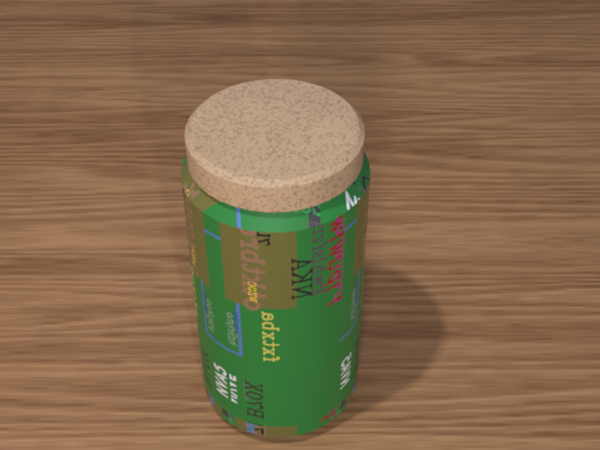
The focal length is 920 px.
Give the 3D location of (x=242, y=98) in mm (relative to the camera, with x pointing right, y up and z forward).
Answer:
(-22, 48, 350)

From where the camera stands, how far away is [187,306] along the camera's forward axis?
47.1 cm

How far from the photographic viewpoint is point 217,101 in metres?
0.35

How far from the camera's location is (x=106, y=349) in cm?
45.0

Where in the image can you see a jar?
(277, 251)

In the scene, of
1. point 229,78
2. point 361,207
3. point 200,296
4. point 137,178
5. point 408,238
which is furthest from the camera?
point 229,78

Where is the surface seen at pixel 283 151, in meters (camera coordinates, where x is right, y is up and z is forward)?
(-0.006, 0.026, 0.325)

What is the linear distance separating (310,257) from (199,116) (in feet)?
0.22

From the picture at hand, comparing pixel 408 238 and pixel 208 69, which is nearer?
pixel 408 238

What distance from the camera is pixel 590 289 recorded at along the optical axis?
48.0 centimetres

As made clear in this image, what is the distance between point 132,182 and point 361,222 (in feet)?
0.77

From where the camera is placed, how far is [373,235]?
0.51m

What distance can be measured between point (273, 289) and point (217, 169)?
0.05m

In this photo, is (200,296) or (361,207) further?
(200,296)

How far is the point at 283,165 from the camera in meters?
0.32

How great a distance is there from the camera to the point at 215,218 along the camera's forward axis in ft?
1.08

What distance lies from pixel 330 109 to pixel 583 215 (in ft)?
0.77

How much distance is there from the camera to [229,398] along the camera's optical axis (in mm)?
398
